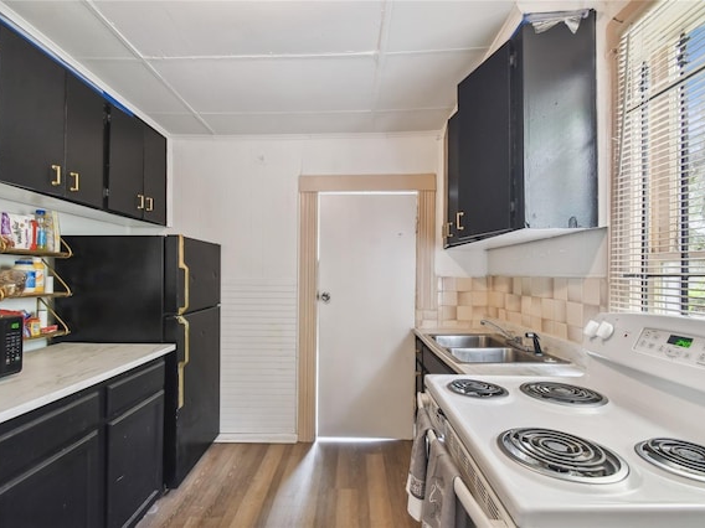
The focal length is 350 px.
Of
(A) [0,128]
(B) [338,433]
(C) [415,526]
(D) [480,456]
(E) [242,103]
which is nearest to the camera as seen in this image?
(D) [480,456]

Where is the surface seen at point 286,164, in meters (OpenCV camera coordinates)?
(-0.53, -0.80, 2.74)

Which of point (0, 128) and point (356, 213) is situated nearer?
point (0, 128)

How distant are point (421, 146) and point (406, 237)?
72cm

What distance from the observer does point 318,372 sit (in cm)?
270

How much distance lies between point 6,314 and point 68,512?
0.84m

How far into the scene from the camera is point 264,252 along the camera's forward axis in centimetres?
271

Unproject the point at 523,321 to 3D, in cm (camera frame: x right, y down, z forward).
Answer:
(102, 35, 212)

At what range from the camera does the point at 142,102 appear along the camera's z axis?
2.23 metres

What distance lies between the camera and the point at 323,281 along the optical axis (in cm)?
271

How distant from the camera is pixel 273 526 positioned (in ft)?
5.85

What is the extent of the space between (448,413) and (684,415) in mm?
565

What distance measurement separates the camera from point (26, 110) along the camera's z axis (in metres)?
1.39

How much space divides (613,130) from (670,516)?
1.29 m

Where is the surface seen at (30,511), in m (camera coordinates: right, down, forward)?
(-1.08, 0.83, 1.12)

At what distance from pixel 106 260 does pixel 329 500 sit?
74.5 inches

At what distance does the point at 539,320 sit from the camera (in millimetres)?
1914

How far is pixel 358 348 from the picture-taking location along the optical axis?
2694 mm

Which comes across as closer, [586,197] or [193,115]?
[586,197]

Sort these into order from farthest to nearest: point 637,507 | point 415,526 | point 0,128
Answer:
point 415,526 → point 0,128 → point 637,507

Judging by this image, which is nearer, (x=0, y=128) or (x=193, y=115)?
(x=0, y=128)

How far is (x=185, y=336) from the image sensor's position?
205 cm

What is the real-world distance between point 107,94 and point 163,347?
155 cm
